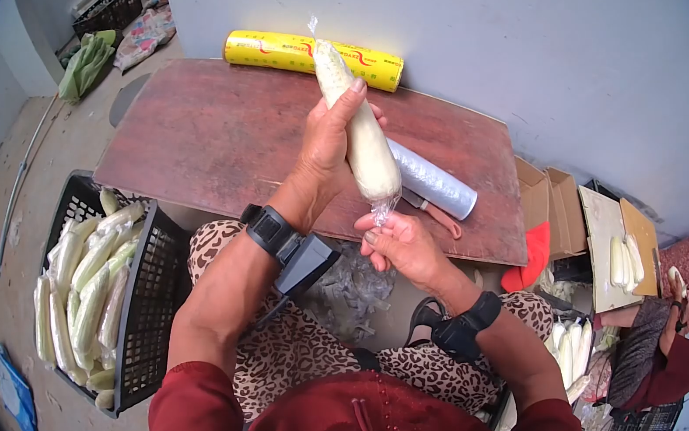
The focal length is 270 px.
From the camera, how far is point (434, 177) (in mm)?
443

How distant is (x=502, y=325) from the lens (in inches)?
10.44

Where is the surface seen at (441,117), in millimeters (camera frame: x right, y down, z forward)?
(229, -230, 578)

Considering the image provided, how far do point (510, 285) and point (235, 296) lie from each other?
647 mm

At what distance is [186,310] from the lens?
226 millimetres

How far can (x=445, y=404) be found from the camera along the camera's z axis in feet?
0.823

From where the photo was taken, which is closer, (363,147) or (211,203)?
(363,147)

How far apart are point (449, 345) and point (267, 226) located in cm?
23.9

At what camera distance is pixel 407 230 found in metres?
0.309

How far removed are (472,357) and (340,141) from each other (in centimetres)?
29.4

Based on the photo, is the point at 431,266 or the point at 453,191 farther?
the point at 453,191

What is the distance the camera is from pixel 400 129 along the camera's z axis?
55.8cm

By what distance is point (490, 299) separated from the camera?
0.902 feet

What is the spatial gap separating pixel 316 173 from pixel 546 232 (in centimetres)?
63.7

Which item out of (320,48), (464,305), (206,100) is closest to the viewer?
(320,48)

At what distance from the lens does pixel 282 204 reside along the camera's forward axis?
0.259 m

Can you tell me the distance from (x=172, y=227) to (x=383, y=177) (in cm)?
68.2

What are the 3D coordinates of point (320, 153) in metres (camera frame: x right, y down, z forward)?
(-0.023, -0.059, 0.251)

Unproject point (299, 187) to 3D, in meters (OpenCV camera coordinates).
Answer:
(-0.044, -0.027, 0.259)

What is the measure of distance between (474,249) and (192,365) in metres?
0.486

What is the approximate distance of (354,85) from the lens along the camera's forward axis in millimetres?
243

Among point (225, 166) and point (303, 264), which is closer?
point (303, 264)

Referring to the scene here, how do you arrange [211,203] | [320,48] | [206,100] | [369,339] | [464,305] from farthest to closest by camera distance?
[369,339]
[206,100]
[211,203]
[464,305]
[320,48]
